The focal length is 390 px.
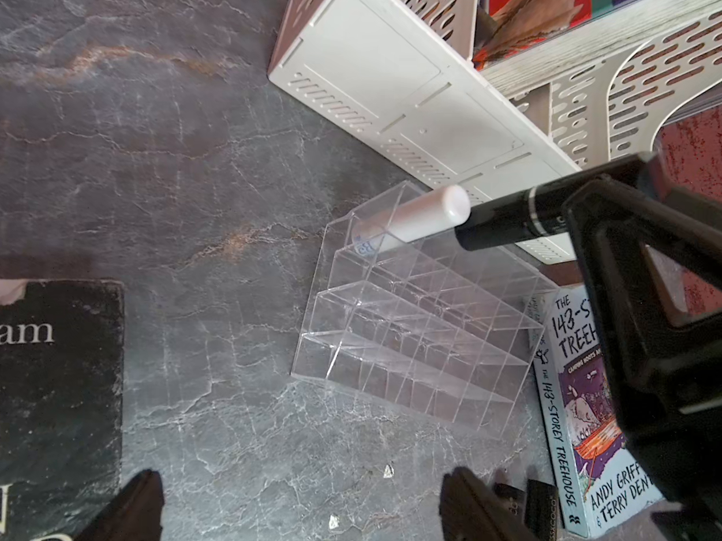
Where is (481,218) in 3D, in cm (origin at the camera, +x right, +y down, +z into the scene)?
(5.3, -2.3, 19.0)

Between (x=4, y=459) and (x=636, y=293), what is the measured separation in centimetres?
23.1

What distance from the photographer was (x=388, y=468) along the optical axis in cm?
25.9

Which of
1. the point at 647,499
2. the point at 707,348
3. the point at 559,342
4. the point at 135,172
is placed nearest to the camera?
the point at 707,348

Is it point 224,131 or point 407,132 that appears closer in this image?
point 224,131

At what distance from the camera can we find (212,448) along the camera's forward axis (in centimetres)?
18.8

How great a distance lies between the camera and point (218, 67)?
0.222 metres

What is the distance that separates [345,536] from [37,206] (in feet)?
0.761

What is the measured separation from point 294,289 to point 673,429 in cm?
17.0

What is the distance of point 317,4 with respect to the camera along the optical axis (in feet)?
0.655

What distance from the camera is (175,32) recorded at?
207 mm

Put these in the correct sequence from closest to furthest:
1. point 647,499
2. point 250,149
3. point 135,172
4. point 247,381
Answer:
point 135,172
point 247,381
point 250,149
point 647,499

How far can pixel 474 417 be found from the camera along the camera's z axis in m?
0.321

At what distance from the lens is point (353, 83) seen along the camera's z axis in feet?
0.779

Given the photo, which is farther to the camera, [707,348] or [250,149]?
[250,149]

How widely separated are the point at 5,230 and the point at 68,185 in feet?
0.105

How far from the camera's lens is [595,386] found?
393mm

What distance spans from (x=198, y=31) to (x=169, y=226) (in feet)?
0.374

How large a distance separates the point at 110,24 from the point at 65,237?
110 millimetres

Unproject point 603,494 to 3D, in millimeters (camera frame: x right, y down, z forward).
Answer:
(204, 181, 374)

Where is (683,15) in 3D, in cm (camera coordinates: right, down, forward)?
(16.6, -12.6, 23.3)

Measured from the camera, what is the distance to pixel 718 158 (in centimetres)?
72.1

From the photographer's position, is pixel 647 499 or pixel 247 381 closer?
pixel 247 381
